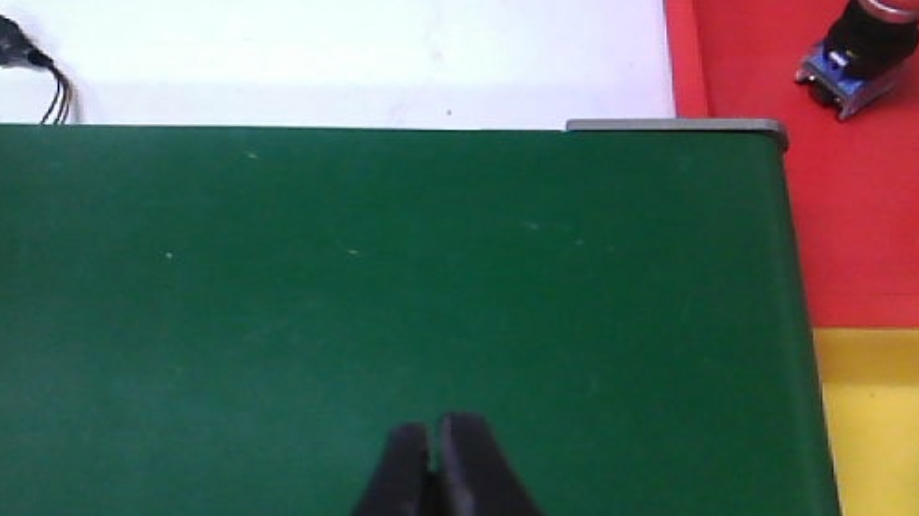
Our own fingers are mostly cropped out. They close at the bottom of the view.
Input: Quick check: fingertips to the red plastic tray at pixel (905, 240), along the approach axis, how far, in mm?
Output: Around 245 mm to go.
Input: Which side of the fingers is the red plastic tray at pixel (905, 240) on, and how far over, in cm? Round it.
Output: Looks like 19 cm right.
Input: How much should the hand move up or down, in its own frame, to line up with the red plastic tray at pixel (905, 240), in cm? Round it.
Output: Go 6 cm down.
